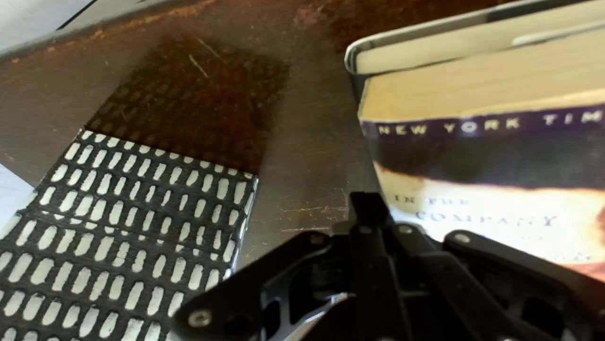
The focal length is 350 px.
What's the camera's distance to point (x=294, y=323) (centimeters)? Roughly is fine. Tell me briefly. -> Somewhere near 11 centimeters.
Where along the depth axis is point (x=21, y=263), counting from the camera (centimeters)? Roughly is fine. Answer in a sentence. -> I'd say 16 centimeters.
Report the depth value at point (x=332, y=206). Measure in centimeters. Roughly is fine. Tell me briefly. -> Somewhere near 24 centimeters.
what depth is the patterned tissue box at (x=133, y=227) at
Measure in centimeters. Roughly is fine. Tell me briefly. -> Depth: 19 centimeters.
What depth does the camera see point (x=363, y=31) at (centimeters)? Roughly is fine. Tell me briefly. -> Estimated at 14 centimeters.
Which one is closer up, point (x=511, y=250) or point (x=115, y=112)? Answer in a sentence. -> Point (x=511, y=250) is in front.
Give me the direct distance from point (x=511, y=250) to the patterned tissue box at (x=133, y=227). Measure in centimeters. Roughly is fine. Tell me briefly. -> ~18 centimeters
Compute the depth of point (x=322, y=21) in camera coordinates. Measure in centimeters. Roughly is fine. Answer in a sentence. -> It's 14 centimeters away.
